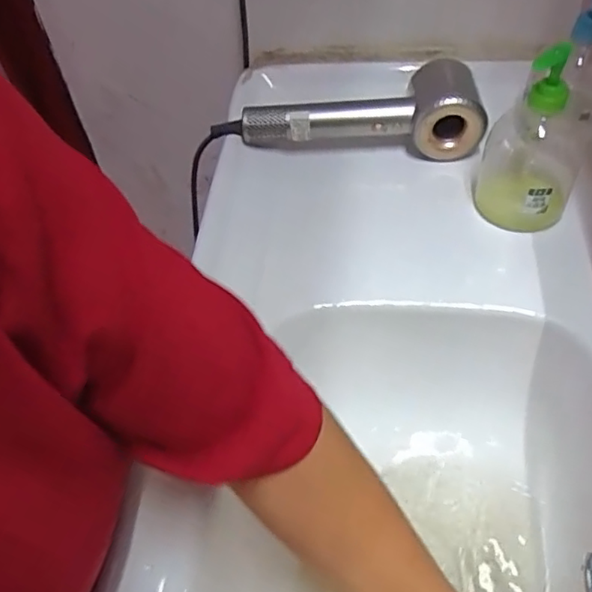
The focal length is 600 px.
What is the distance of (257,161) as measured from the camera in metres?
0.696

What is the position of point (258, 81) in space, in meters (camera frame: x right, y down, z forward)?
(-0.045, -0.261, 0.730)

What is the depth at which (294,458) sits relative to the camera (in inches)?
12.92

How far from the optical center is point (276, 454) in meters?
0.323

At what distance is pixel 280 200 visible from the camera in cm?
72.1

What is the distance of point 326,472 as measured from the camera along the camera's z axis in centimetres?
34.7

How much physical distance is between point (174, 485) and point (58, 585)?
0.496 feet

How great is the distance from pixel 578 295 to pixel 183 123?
0.550 m

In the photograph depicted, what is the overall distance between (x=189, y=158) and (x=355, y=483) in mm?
625

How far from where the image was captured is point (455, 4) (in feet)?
2.229

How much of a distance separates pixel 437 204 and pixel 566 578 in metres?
0.381

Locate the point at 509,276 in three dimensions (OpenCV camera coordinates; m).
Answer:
(0.222, -0.021, 0.622)

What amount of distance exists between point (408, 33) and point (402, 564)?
1.979 ft

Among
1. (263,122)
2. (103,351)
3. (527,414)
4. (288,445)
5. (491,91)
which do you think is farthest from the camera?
(491,91)

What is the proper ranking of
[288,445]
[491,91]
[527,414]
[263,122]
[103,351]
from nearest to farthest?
[103,351] < [288,445] < [527,414] < [263,122] < [491,91]

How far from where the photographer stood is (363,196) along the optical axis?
69.7cm

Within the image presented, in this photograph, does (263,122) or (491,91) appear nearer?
(263,122)

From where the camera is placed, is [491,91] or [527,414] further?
[491,91]

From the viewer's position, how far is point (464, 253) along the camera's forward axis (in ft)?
2.131

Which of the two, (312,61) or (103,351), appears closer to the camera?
(103,351)

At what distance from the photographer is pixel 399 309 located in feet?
1.807

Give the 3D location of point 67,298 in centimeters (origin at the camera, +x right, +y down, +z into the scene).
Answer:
(-9.1, 0.1, 23.9)

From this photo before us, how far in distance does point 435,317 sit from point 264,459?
0.276 meters
